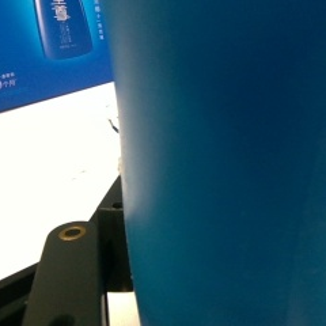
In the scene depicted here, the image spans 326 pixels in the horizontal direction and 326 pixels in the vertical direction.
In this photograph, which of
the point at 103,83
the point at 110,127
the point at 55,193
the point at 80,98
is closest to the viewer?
the point at 55,193

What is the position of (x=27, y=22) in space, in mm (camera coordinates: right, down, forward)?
(-151, -160, 353)

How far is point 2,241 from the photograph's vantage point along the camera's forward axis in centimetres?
18.6

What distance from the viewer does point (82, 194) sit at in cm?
21.7

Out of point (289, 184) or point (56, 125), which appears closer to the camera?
point (289, 184)

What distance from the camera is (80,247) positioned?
0.073 meters

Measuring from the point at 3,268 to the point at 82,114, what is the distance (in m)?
0.215

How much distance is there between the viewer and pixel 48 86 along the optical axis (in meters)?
0.395

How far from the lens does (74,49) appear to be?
399 mm

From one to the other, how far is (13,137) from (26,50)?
11.9 cm

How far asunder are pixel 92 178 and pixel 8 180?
0.066 metres

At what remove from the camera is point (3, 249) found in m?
0.180

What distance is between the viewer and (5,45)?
1.138ft

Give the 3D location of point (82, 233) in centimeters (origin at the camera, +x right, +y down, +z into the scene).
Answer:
(-2.1, 1.8, 8.0)

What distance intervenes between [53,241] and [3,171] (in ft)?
0.671

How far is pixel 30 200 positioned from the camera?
0.218m

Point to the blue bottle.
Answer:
(264, 156)

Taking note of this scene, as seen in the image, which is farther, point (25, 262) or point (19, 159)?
point (19, 159)
